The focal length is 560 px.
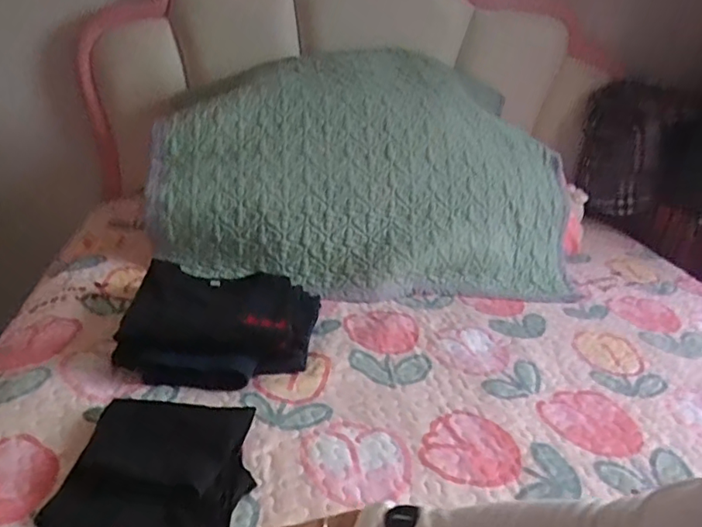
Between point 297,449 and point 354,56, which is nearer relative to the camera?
point 297,449

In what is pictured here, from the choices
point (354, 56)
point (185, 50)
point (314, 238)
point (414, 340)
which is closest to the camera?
point (414, 340)

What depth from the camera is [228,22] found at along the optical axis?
130.7 cm

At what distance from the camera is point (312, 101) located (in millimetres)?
1151

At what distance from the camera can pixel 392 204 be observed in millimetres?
1145

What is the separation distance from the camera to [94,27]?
135.7 cm

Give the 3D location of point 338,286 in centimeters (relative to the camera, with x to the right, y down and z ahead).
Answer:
(-2.5, 4.5, 109.8)

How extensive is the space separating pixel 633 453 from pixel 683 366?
30.0 centimetres

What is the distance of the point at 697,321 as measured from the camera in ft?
3.873

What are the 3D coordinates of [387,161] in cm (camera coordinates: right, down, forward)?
(7.3, -20.8, 114.5)

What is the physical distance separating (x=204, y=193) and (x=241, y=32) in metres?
0.473

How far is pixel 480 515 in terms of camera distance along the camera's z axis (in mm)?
409

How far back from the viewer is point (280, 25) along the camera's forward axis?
4.313 feet

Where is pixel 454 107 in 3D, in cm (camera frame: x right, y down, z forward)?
(22.6, -34.1, 122.8)

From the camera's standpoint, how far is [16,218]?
4.997 ft

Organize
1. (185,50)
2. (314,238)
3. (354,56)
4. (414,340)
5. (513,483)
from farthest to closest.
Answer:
(185,50)
(354,56)
(314,238)
(414,340)
(513,483)

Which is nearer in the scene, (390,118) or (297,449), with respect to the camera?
(297,449)

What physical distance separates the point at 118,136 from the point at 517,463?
128.2cm

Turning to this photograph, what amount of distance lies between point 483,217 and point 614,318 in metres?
0.338

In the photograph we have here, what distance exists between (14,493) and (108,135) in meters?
1.093

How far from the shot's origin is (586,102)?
1792 millimetres

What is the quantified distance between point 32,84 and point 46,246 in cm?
43.1

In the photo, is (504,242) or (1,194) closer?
(504,242)
